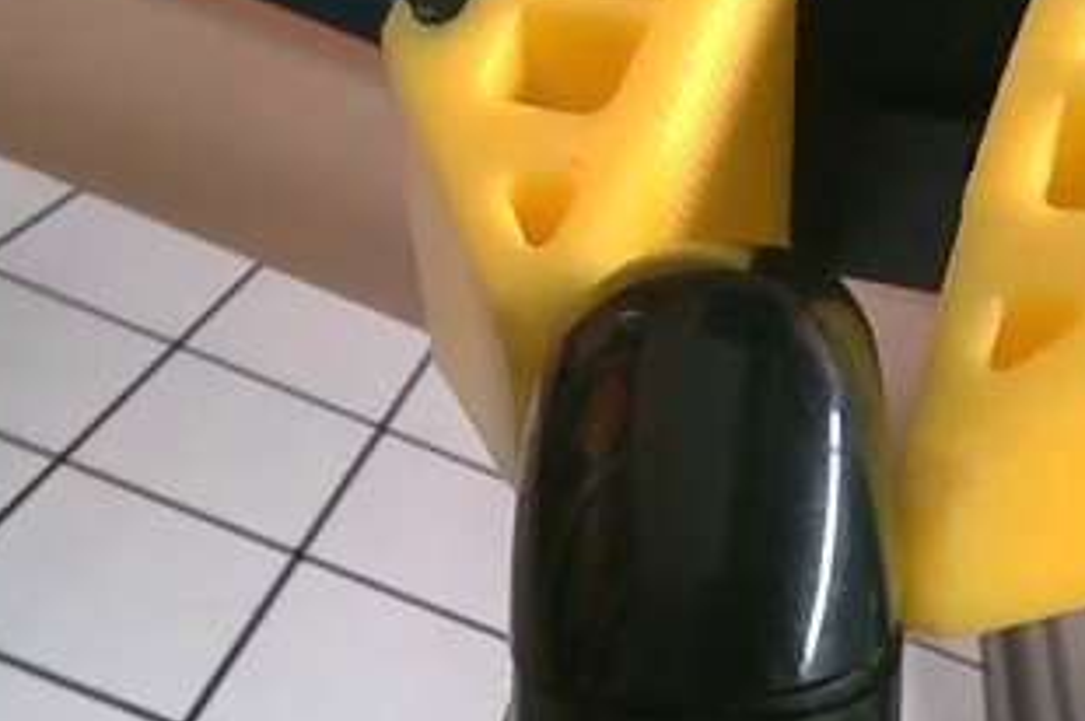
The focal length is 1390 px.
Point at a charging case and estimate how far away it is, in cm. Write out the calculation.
Pixel: (712, 659)
Opposite edges: (516, 673), (901, 673)
Size in the image = 901 - 516 = 385 px
Real size: about 1.9 cm
Depth = focal length * real size / size in the image = 1390 * 1.9 / 385 = 6.9 cm
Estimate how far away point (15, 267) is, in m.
0.630
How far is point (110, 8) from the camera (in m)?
0.724
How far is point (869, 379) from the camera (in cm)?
7.4
